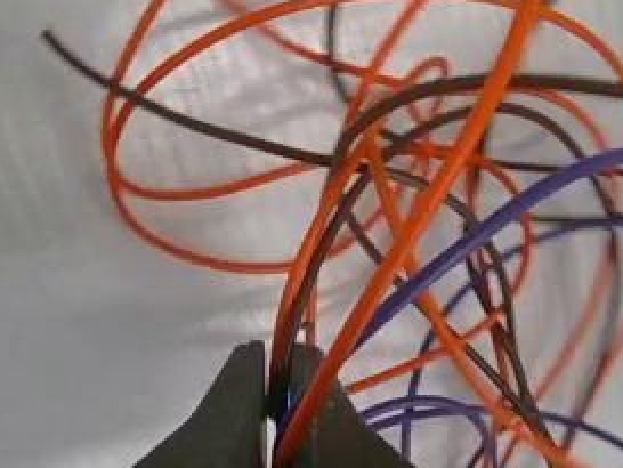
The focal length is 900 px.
What's the z-distance of the surface at (x=229, y=142) from the camera? Use a full sentence.
The depth of the surface at (x=229, y=142) is 17.4 centimetres.

Pick the farther one: the surface at (x=551, y=252) or the surface at (x=133, y=124). Use a full sentence.
When the surface at (x=551, y=252) and the surface at (x=133, y=124) are compared by camera distance, the farther is the surface at (x=551, y=252).

the depth at the surface at (x=411, y=316)? Use a full sentence.
Measured from the camera, the surface at (x=411, y=316) is 18.7 centimetres away.

the surface at (x=160, y=71) or the surface at (x=521, y=412) nearer to camera
Use a full sentence.
For the surface at (x=160, y=71) versus the surface at (x=521, y=412), closer to the camera is the surface at (x=160, y=71).

How far does the surface at (x=551, y=252) sit from the surface at (x=411, y=316)? Use a full sentence.
The real-world distance between the surface at (x=411, y=316) and the surface at (x=551, y=252) is approximately 3.6 centimetres.

From this vantage point, how far off is the surface at (x=455, y=343)? Use a full sentence.
The surface at (x=455, y=343) lies at roughly 18.6 centimetres from the camera.

